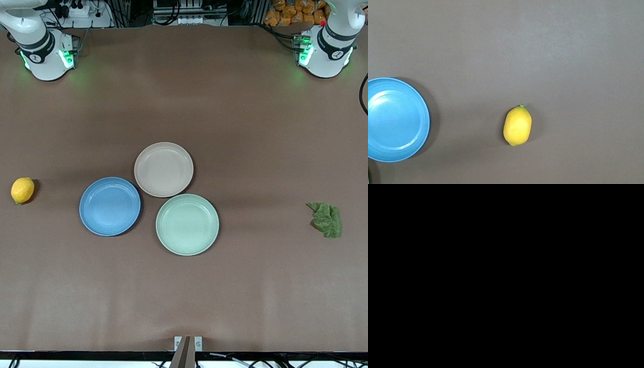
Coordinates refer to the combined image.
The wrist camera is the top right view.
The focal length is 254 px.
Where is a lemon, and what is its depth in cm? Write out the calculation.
Location: (517, 125)
Edges: (514, 145), (521, 105)
Apparent span = sqrt((521 - 514)^2 + (145 - 105)^2) = 41 px
Physical span ≈ 9.0 cm
Depth = focal length * physical span / apparent span = 254 * 9.0 / 41 = 55.8 cm
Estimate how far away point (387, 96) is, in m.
0.588
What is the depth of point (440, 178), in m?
0.621
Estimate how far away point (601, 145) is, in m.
0.605
